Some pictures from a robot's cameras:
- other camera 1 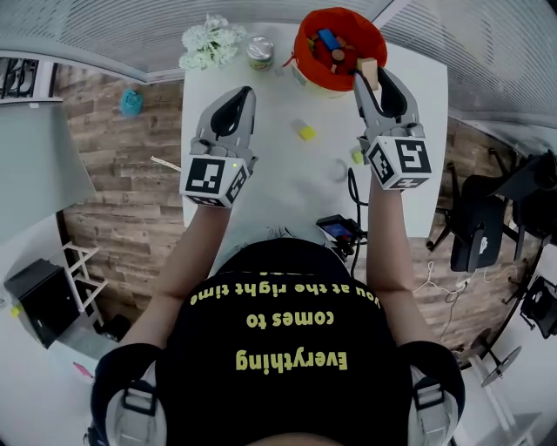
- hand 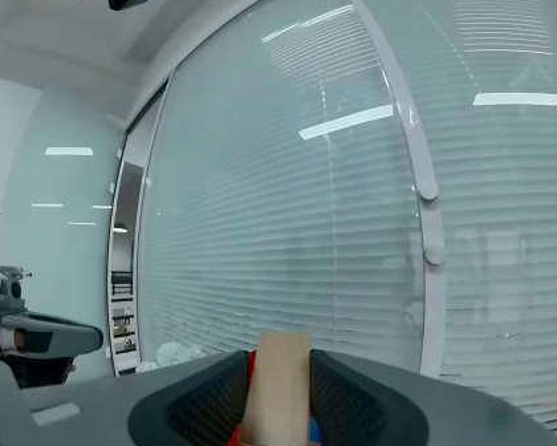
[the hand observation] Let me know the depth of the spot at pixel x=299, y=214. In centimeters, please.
Maybe 40.4 cm.
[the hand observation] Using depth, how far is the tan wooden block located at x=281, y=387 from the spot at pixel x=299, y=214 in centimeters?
Somewhere around 33.7 cm.
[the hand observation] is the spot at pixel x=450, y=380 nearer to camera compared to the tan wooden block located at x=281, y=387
Nope
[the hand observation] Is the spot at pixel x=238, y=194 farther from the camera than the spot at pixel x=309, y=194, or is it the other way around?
I'd go with the spot at pixel x=238, y=194.
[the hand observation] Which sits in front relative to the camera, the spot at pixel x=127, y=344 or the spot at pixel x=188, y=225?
The spot at pixel x=188, y=225, by the look of it.
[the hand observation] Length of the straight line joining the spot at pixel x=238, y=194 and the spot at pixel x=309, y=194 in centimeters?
The distance is about 20.5 cm.
